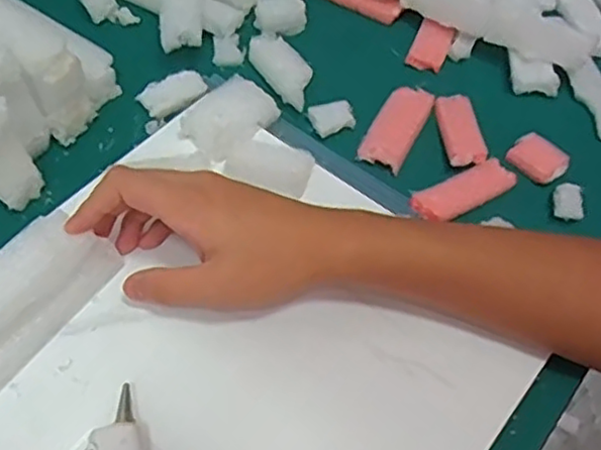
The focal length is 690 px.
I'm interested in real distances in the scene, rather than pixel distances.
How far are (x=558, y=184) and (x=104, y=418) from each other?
0.33m

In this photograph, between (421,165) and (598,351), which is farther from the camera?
(421,165)

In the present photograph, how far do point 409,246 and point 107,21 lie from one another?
327 millimetres

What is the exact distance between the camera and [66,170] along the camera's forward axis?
0.47m

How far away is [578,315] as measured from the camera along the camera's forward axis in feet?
1.25

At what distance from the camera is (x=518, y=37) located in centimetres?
52.9

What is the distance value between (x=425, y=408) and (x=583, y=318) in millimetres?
100

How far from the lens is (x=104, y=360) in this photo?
0.39m

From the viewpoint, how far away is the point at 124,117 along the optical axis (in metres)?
0.50

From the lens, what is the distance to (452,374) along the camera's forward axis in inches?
15.68

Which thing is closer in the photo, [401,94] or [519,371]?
[519,371]

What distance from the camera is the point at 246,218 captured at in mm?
376

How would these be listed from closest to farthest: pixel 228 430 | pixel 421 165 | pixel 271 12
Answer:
pixel 228 430, pixel 421 165, pixel 271 12

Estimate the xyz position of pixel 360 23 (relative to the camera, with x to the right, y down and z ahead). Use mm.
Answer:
(50, -168, 573)

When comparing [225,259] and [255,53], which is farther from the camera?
[255,53]

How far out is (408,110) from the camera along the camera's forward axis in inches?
20.05

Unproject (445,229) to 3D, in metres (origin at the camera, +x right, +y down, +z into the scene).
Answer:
(0.083, 0.003, 0.389)

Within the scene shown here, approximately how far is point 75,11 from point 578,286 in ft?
1.43

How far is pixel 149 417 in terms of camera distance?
37.3cm

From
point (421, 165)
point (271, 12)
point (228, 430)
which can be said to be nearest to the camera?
point (228, 430)

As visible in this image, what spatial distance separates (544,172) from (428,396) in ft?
0.62

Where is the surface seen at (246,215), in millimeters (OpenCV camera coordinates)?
(-29, -5, 377)

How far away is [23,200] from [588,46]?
0.42 m
